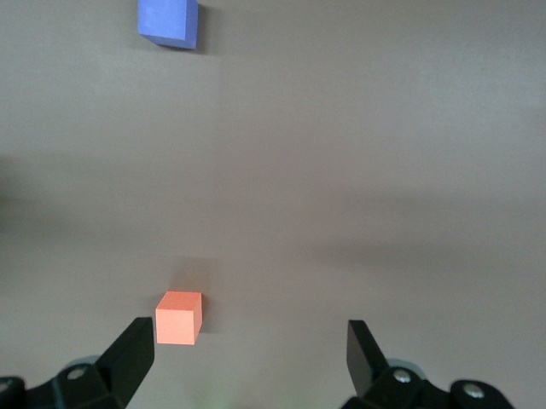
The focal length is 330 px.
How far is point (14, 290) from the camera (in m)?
0.57
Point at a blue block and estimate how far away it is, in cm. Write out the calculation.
Position in the image: (167, 21)
Edges: (138, 24), (196, 24)
Size in pixels = 196 - 138 = 58 px
True size ≈ 7.5 cm
Distance from the camera = focal length * true size / size in pixels = 330 * 7.5 / 58 = 42.7 cm
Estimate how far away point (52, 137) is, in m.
0.50
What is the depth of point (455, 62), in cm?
48.1
